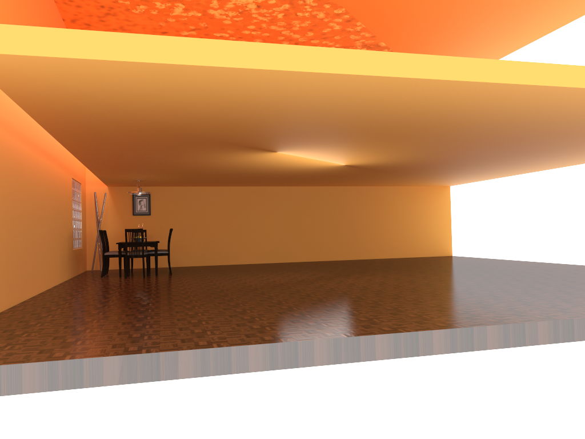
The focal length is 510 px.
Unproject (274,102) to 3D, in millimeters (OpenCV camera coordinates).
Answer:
(-142, -925, 4009)

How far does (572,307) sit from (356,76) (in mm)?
2692

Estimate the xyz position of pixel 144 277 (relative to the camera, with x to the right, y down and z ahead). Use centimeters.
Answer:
(-239, 94, 819)

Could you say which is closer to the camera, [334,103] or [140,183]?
[334,103]

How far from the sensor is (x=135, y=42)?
299 cm

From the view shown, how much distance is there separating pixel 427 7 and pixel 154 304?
6268 millimetres

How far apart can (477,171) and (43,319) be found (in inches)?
304

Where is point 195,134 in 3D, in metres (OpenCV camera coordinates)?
(-1.00, -0.87, 5.22)

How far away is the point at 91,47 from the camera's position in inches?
115

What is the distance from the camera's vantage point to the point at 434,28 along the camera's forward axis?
8.91 meters

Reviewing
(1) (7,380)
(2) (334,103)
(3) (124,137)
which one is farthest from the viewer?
(3) (124,137)

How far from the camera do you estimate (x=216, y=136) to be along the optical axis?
5.37m

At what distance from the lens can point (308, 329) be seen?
3.56 meters

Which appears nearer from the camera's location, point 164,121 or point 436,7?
point 164,121

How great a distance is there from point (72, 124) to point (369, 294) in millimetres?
3373

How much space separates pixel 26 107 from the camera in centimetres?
398

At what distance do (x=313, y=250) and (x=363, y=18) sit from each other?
17.0 feet

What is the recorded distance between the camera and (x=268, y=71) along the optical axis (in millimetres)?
3237

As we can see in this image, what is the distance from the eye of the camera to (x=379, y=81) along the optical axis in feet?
11.5

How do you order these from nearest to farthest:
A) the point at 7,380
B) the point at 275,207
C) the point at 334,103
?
the point at 7,380 → the point at 334,103 → the point at 275,207

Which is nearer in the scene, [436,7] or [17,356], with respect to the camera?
[17,356]

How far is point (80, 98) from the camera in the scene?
376cm

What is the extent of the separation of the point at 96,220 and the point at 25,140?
4.64m
